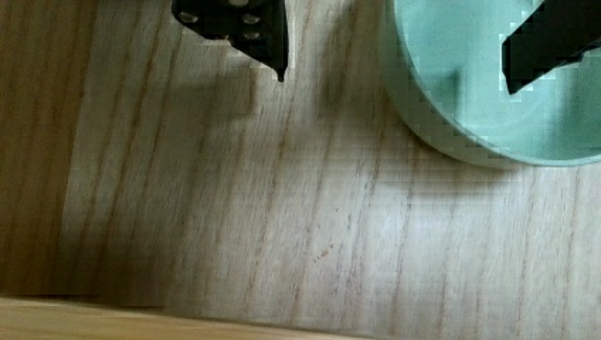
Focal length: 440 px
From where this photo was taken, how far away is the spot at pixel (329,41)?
0.206 metres
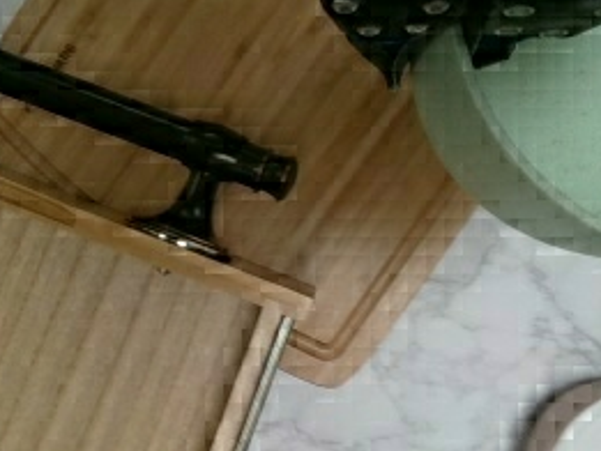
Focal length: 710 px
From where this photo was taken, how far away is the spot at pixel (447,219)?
0.422 metres
